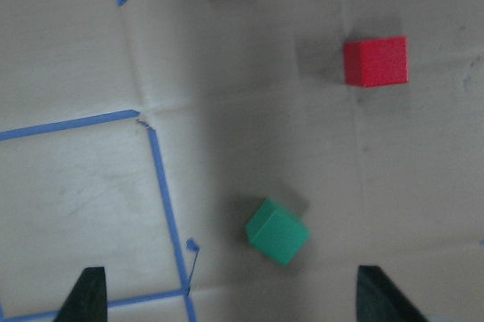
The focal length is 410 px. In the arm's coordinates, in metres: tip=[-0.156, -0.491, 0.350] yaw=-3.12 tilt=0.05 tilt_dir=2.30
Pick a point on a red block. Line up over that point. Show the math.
Red block: pixel (374, 63)
Going straight down, the gripper lands at: (205, 131)
Gap right in the image ≈ 0.175 m
Gap up in the image ≈ 0.078 m
Image right, in the arm's axes = (cos(yaw), sin(yaw)) = (cos(-3.12), sin(-3.12)) = (-1.000, -0.022)
Image up, in the arm's axes = (-sin(yaw), cos(yaw)) = (0.022, -1.000)
Move = gap right * image right + gap up * image up = 0.175 * (-1.000, -0.022) + 0.078 * (0.022, -1.000) = (-0.173, -0.082) m
Target = tip + move = (-0.156, -0.491) + (-0.173, -0.082) = (-0.329, -0.573) m
Distance to move = sqrt((-0.173)^2 + (-0.082)^2) = 0.191 m
Lined up before the move (within 0.02 m)? 0.191 >= 0.02, so no
